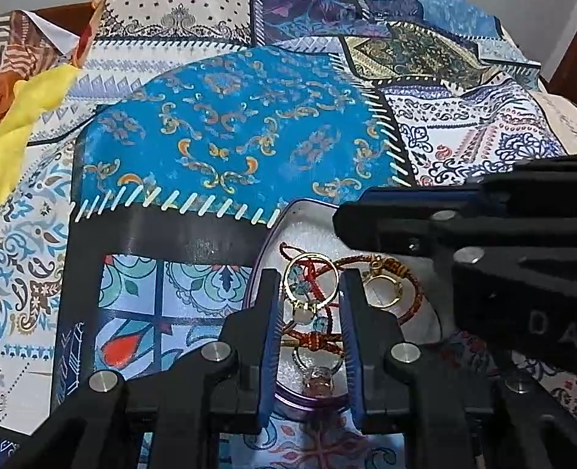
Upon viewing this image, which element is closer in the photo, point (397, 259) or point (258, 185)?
point (397, 259)

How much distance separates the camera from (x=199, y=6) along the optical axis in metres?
0.423

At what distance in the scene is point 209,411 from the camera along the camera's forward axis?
0.069 meters

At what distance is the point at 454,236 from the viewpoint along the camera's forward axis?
9.0 cm

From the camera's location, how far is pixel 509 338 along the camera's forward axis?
6.3cm

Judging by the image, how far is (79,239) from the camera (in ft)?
0.604

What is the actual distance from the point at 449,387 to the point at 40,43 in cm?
93.4

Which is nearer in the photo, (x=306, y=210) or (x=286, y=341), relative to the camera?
(x=286, y=341)

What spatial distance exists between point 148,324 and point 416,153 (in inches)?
8.59

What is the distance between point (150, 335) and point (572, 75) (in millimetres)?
2379

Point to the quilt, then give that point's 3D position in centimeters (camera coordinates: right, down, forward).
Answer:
(227,125), at (-4.2, -7.4, 24.6)

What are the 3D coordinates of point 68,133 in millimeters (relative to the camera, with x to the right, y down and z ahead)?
(-198, -83, 283)

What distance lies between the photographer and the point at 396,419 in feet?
0.228

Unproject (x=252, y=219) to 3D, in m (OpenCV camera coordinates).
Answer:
(-0.020, -0.008, 0.209)

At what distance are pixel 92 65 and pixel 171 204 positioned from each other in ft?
1.096

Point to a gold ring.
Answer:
(300,276)

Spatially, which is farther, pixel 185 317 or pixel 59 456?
pixel 185 317

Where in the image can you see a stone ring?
(318, 381)

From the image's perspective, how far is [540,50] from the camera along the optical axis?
1.641m

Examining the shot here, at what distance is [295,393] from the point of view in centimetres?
12.9
